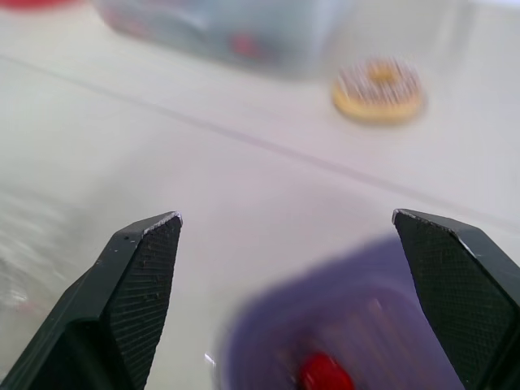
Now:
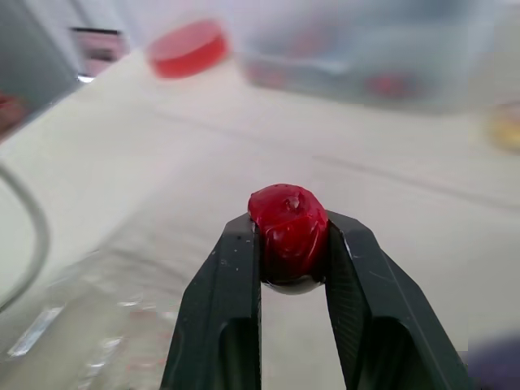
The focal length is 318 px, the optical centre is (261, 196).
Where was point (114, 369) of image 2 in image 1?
out of view
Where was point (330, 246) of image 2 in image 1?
on the gripper
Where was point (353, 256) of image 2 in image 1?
on the gripper
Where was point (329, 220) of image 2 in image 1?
on the gripper
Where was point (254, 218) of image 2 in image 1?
on the gripper
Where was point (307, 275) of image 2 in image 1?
on the gripper
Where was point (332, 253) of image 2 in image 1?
on the gripper
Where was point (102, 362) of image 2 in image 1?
out of view
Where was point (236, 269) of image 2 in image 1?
on the gripper
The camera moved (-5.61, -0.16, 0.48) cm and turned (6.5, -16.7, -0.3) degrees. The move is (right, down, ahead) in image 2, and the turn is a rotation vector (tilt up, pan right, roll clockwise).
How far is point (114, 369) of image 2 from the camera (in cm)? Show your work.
Match in image 1: out of view, so can't triangulate
Depth by eye ≈ 27.1 cm
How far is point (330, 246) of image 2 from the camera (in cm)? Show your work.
Match in image 1: it moves with the camera, so can't triangulate
Depth by eye ≈ 8.1 cm
